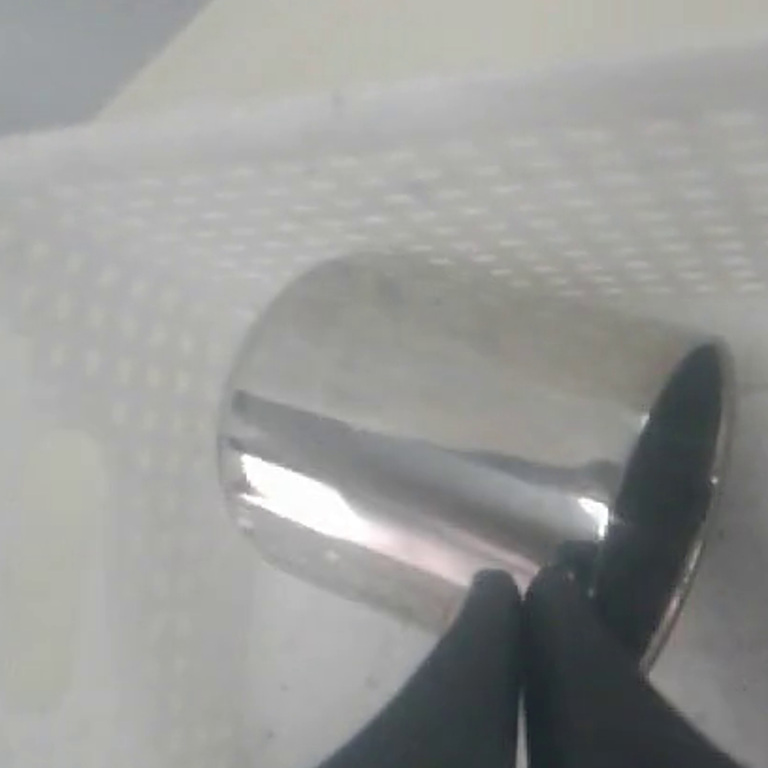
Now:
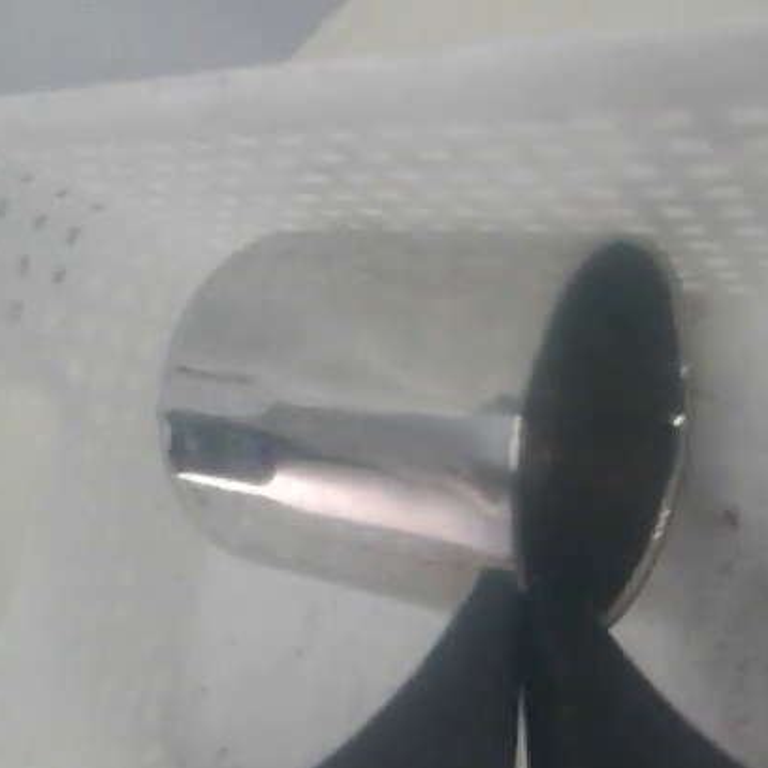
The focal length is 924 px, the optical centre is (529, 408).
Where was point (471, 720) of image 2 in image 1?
on the gripper
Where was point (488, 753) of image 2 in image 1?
on the gripper
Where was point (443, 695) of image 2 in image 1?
on the gripper
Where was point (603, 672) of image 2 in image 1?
on the gripper
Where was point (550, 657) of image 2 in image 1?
on the gripper
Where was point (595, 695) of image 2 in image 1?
on the gripper
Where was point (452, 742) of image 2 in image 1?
on the gripper
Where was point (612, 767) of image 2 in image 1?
on the gripper
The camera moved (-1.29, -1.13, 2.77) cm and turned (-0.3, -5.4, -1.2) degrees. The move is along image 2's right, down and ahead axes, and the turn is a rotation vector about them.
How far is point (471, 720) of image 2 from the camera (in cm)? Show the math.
Same point in image 1: it moves with the camera, so can't triangulate
Depth ≈ 7.9 cm
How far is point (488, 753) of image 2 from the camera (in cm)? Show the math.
Same point in image 1: it moves with the camera, so can't triangulate
Depth ≈ 7.4 cm
